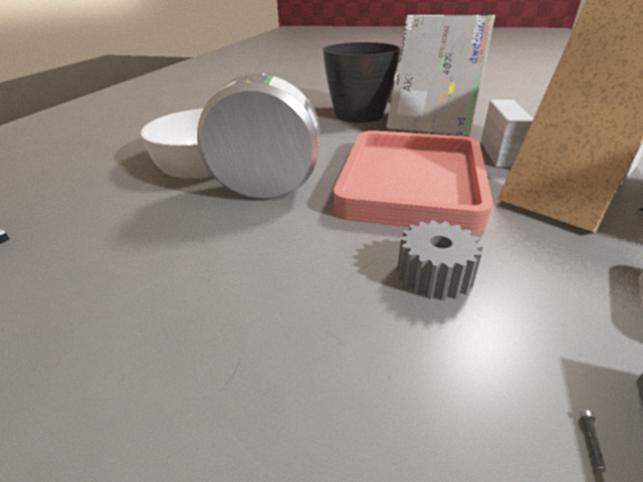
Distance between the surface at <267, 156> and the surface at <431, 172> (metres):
0.133
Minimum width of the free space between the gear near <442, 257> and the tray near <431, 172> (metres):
0.025
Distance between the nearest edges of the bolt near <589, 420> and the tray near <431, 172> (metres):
0.124
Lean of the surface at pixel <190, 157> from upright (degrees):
5
